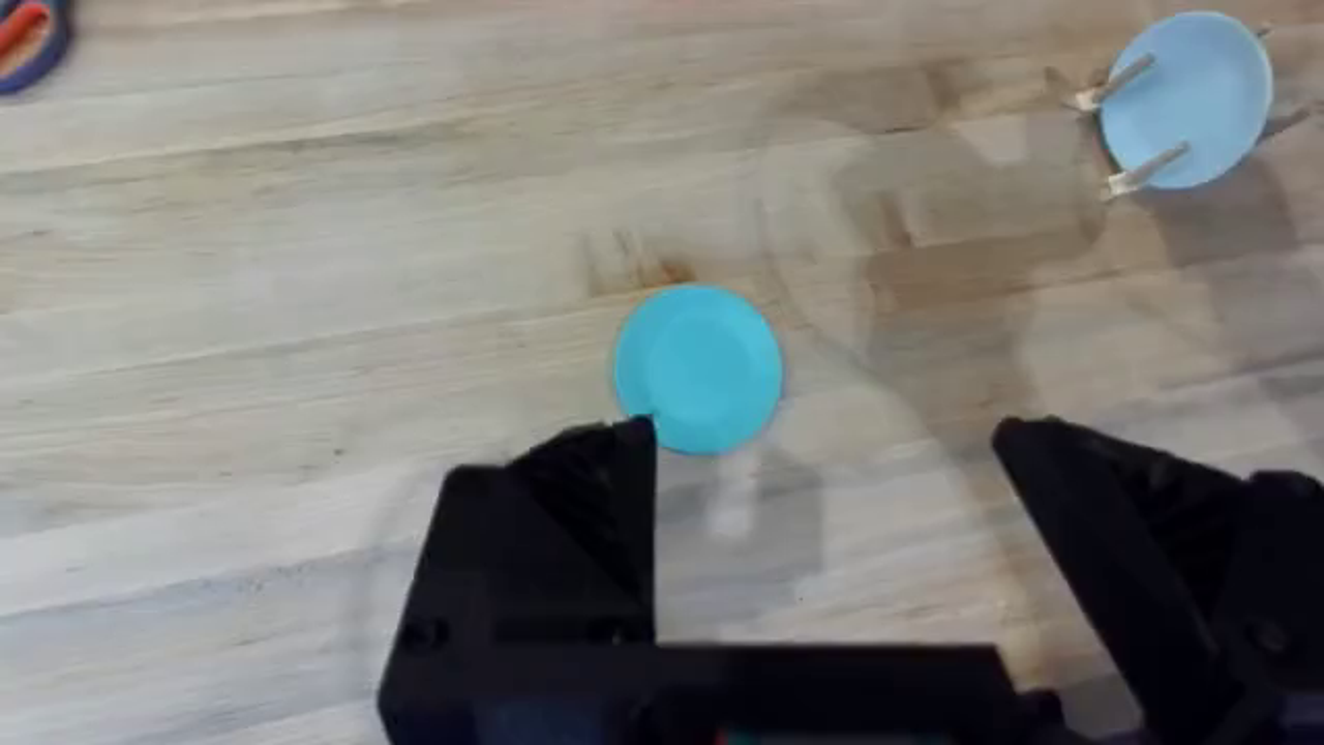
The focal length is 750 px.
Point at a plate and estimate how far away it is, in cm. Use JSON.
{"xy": [696, 369], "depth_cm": 51.1}
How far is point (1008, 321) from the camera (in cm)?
54.9
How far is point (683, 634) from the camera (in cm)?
49.2
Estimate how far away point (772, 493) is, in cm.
51.1
